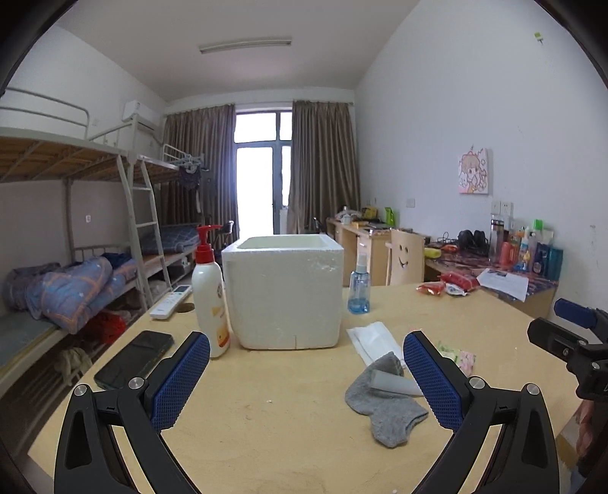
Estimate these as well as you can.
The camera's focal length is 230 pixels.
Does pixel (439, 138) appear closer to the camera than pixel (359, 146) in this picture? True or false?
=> True
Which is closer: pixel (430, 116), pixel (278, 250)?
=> Pixel (278, 250)
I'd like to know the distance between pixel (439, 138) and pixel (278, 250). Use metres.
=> 1.84 m
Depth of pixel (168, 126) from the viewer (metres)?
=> 3.02 m
